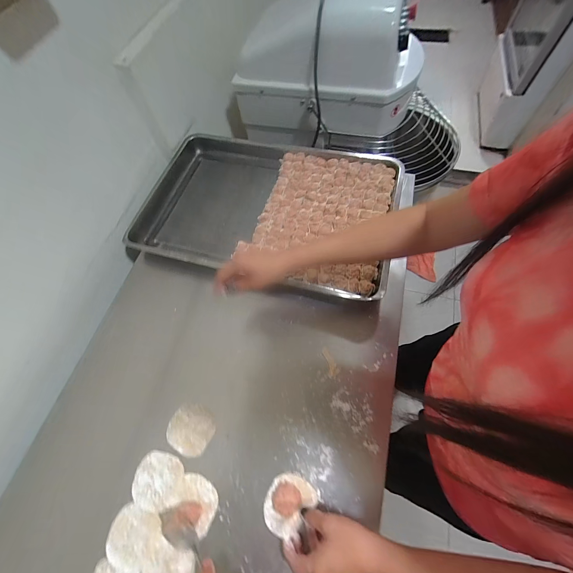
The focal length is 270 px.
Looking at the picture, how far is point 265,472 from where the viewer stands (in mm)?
433

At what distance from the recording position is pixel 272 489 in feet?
1.407

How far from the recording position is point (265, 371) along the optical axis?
0.516 meters

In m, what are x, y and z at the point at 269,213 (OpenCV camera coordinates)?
(-0.040, -0.169, 0.626)

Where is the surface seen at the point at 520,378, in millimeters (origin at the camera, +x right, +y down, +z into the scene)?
(158, 62, 182)

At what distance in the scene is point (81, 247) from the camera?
648 millimetres

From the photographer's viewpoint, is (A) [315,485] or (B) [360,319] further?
(B) [360,319]

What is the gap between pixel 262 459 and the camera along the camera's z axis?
0.441m

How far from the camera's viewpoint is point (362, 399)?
473 millimetres

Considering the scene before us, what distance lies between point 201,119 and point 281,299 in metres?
0.937

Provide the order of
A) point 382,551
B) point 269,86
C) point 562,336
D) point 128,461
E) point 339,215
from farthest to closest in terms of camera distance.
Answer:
1. point 269,86
2. point 128,461
3. point 339,215
4. point 382,551
5. point 562,336

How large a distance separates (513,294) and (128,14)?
1004 mm

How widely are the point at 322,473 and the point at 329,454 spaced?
0.095 ft

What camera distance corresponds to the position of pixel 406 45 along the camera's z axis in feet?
2.096

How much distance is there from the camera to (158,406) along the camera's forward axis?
2.385 feet

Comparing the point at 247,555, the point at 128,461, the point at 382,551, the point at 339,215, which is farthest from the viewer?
the point at 128,461

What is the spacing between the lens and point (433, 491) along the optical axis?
1.875ft

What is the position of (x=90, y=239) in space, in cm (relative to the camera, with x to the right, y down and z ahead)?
(-47.1, -11.3, 64.8)

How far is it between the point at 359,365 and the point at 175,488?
37.0cm

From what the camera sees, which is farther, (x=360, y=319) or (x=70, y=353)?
(x=70, y=353)

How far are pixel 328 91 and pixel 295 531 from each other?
94.9 cm

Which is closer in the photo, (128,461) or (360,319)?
(360,319)

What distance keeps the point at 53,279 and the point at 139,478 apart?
0.511 m
